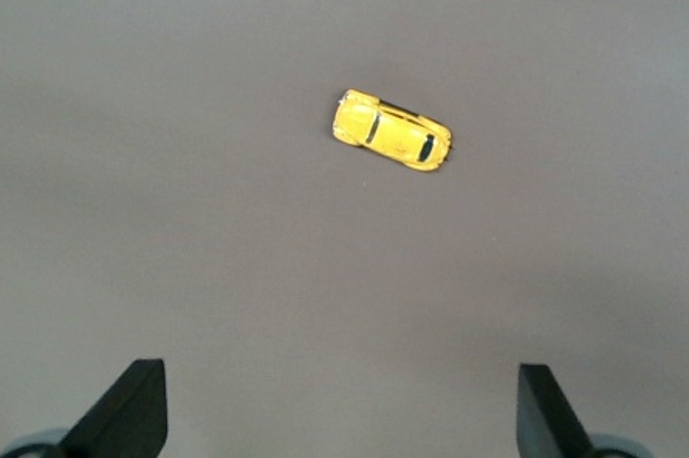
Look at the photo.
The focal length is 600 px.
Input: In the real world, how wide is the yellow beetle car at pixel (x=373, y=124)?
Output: roughly 0.045 meters
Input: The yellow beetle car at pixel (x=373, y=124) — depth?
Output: roughly 0.532 meters
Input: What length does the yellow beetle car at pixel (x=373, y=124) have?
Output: roughly 0.109 meters
